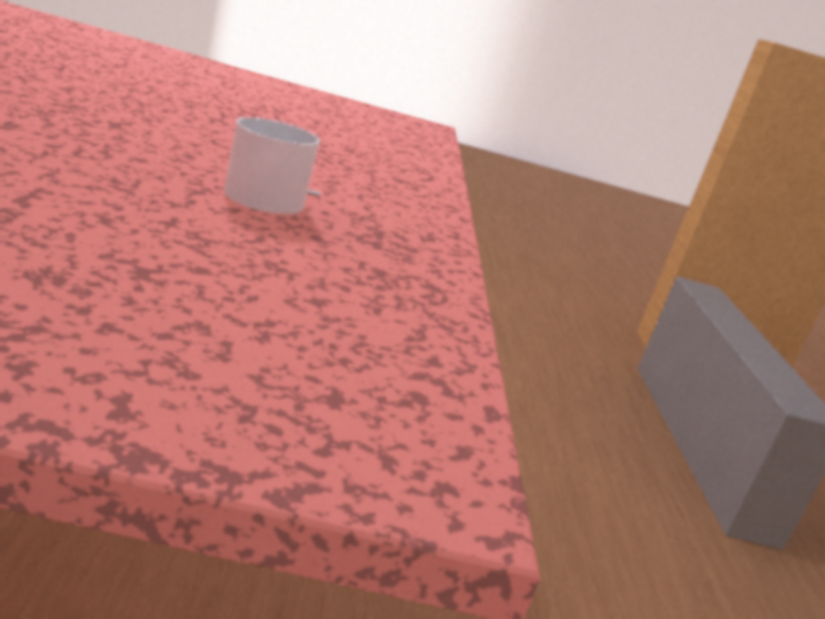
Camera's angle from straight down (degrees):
68 deg
